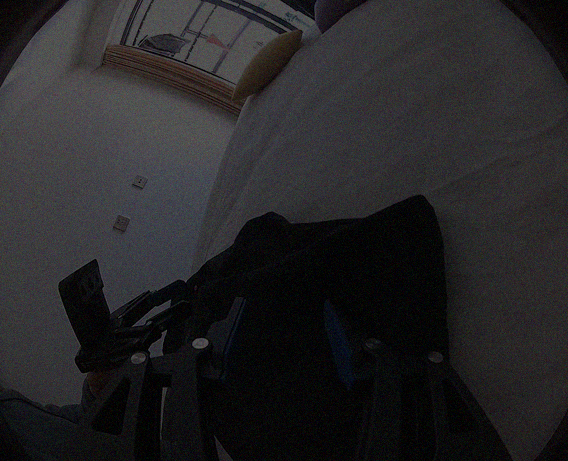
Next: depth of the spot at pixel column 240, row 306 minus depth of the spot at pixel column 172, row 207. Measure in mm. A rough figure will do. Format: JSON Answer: {"value_mm": -1359}
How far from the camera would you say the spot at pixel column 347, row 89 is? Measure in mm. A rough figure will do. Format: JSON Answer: {"value_mm": 222}
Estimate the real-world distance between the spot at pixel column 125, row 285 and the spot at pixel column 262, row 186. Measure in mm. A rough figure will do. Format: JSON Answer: {"value_mm": 1260}
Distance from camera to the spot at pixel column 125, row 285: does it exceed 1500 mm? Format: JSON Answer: {"value": false}
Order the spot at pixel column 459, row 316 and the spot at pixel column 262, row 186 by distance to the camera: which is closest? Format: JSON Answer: {"value": "spot at pixel column 459, row 316"}
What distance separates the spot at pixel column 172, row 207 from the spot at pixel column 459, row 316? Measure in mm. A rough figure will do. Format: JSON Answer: {"value_mm": 1681}
